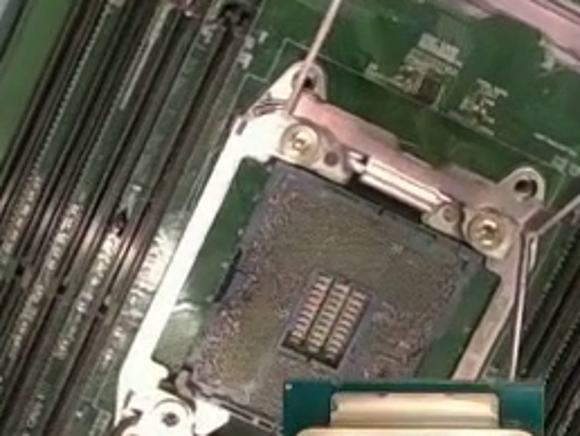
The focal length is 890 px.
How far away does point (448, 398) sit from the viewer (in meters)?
0.16

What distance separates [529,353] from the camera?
0.21m

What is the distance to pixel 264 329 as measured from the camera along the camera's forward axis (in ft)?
0.68

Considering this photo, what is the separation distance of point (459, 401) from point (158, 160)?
86 millimetres

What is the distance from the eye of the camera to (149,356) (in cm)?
21.1

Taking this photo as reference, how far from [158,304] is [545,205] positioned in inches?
3.61

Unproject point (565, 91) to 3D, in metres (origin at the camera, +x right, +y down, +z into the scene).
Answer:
(0.063, -0.029, 0.198)

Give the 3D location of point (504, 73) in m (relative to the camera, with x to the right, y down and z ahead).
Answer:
(0.049, -0.033, 0.198)

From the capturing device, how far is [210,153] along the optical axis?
0.665 feet

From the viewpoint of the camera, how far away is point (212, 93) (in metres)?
0.20

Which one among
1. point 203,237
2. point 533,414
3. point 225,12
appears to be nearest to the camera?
point 533,414

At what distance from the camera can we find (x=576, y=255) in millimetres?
201

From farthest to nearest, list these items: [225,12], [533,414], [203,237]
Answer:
[203,237] → [225,12] → [533,414]

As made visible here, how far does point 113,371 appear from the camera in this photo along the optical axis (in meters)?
0.21

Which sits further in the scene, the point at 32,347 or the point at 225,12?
the point at 32,347

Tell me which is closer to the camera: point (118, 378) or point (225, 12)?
point (225, 12)

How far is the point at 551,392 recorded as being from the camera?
20.8 cm

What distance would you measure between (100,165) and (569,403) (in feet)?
0.40

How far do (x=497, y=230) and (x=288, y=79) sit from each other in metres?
0.06

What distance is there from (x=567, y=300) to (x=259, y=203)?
0.07m

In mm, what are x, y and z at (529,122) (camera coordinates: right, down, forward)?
(55, -22, 200)

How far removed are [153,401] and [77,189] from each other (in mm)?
51
